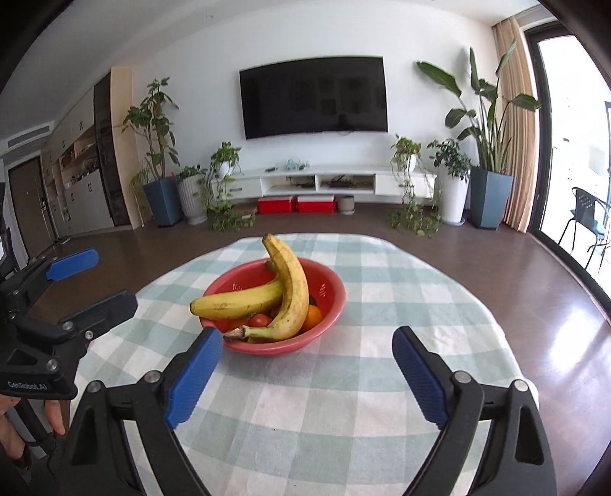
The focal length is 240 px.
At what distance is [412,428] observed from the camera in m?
0.174

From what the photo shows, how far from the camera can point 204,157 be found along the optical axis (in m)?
2.091

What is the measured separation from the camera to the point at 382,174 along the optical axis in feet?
5.551

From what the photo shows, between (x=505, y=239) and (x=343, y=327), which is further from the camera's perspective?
(x=505, y=239)

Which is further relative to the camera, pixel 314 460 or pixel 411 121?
pixel 411 121

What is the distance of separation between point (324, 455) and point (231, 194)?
6.962 feet

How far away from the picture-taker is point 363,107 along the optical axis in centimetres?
165.7

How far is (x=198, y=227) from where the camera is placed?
210.9 centimetres

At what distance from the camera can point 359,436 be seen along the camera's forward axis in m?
0.178

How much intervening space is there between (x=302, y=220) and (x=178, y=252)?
3.559ft

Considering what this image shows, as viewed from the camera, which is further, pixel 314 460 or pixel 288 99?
pixel 288 99

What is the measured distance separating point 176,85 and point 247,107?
0.972m

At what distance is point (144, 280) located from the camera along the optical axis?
1.392 m

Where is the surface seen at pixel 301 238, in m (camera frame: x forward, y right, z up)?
(0.575, -0.014, 0.065)

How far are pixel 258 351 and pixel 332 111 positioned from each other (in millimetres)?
2095

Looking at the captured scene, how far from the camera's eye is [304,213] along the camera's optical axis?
2.136 metres

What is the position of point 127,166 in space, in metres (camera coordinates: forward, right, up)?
(2.070, -2.209, 1.212)
